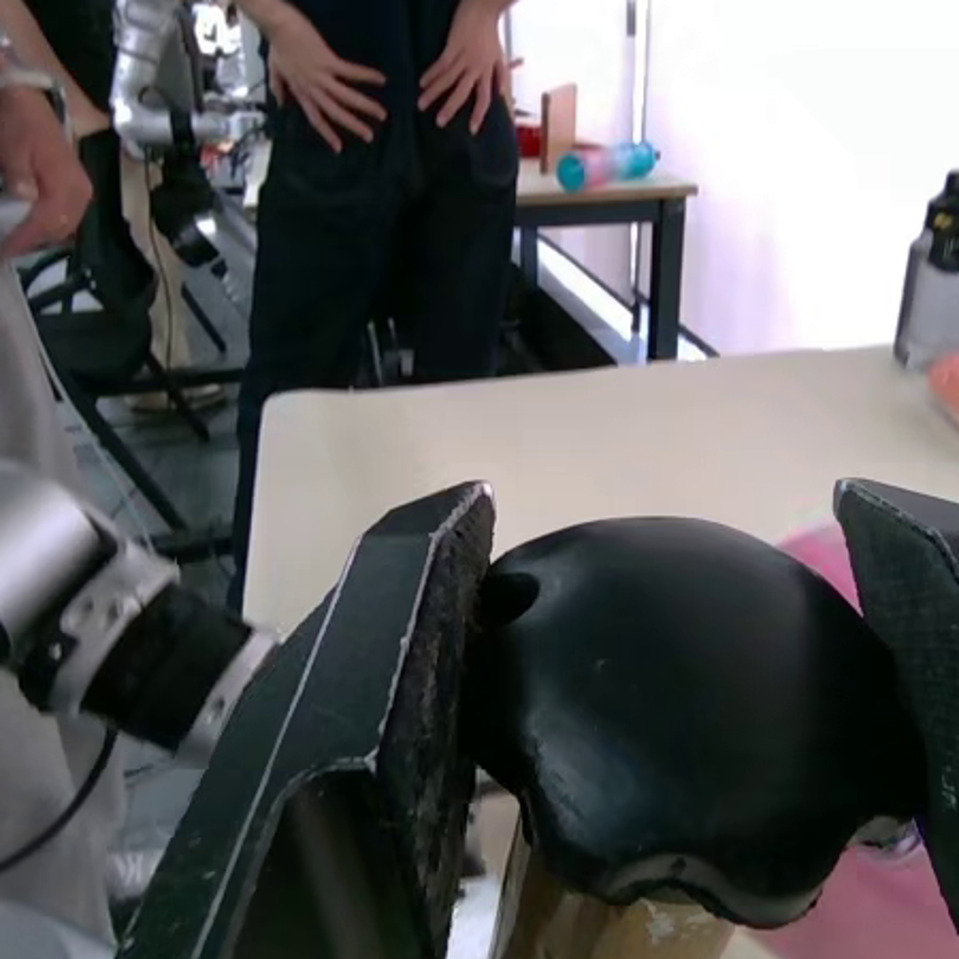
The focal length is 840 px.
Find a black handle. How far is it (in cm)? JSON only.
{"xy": [680, 700], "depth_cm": 6.9}
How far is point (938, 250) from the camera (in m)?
0.84
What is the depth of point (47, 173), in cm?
78.0
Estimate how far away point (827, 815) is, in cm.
6.6
